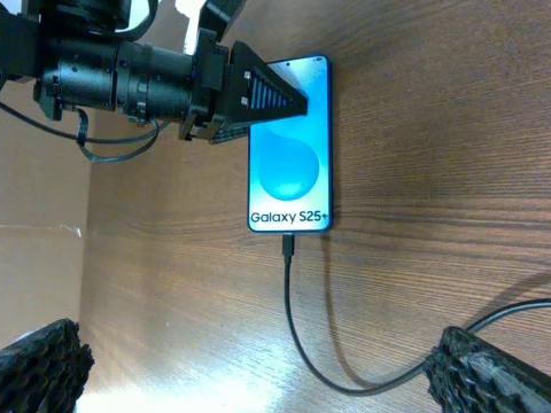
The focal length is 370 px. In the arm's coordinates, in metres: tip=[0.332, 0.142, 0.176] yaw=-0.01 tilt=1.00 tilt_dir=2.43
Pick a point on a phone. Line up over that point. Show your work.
Phone: pixel (289, 177)
Spot straight below the gripper: (510, 298)
Gap right in the picture ≈ -0.158 m
Gap up in the picture ≈ 0.094 m
Picture right, in the arm's axes = (cos(yaw), sin(yaw)) = (cos(-0.01), sin(-0.01)) = (1.000, -0.010)
Picture up, in the arm's axes = (-sin(yaw), cos(yaw)) = (0.010, 1.000)
Move = gap right * picture right + gap up * picture up = -0.158 * (1.000, -0.010) + 0.094 * (0.010, 1.000) = (-0.157, 0.096) m
Goal = tip + move = (0.332, 0.142) + (-0.157, 0.096) = (0.175, 0.238) m
Distance to move = sqrt((-0.157)^2 + 0.096^2) = 0.184 m
Lined up already (within 0.02 m)? 0.184 >= 0.02, so no
